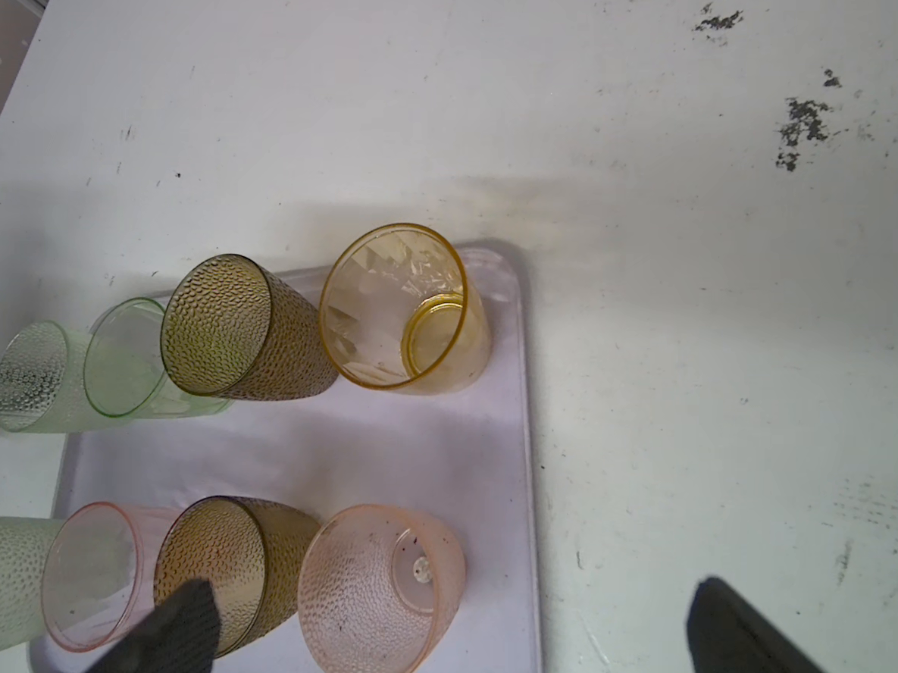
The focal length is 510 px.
Query: Identify whether the amber tumbler at [236, 542] is left or right of the gripper in the image.
Result: left
Query: how far left or right do the fingers have to go to be in line with the tray at [438, 454]
Result: 0.7 cm to the left
Query: Tell me the distance from the camera to the amber tumbler at [236, 542].
Result: approximately 26.6 cm
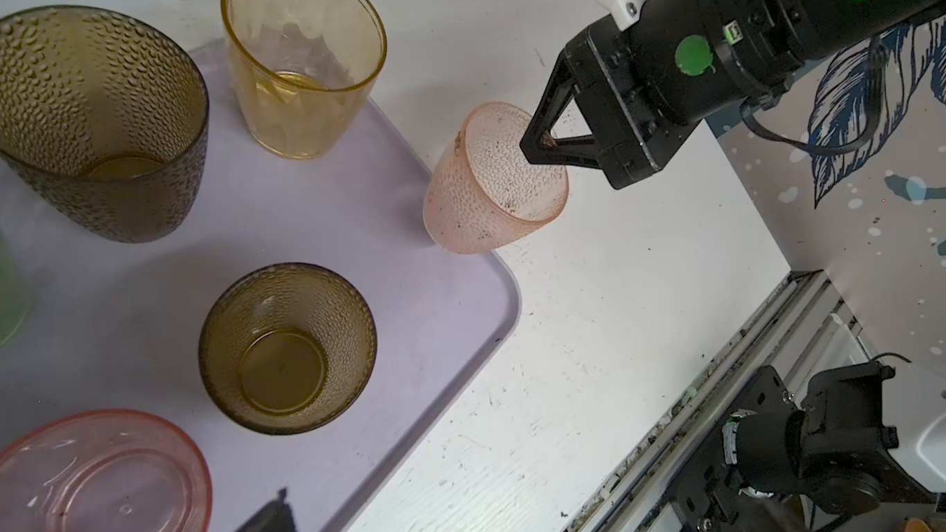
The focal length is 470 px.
Query: Identify whether the amber tumbler at [80, 88] is left or right of the gripper in the image.
Result: left
Query: how far left or right do the fingers have to go to be in line with the tray at [103, 347]
Result: 21.1 cm to the left
Query: Tell me the distance from the camera to the tray at [103, 347].
Result: approximately 24.0 cm
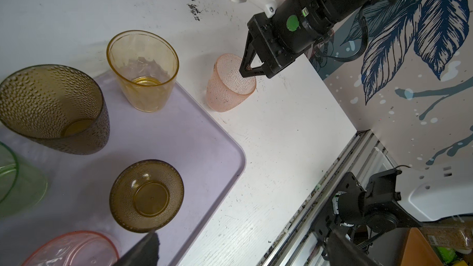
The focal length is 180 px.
Query: Identify whether the amber tumbler at [128, 58] is left or right of the gripper in the image.
Result: left
Query: how far left or right do the fingers have to go to be in line with the tray at [177, 135]
Result: 11.2 cm to the left
Query: Tell me the distance from the camera to the amber tumbler at [128, 58].
Result: approximately 25.9 cm
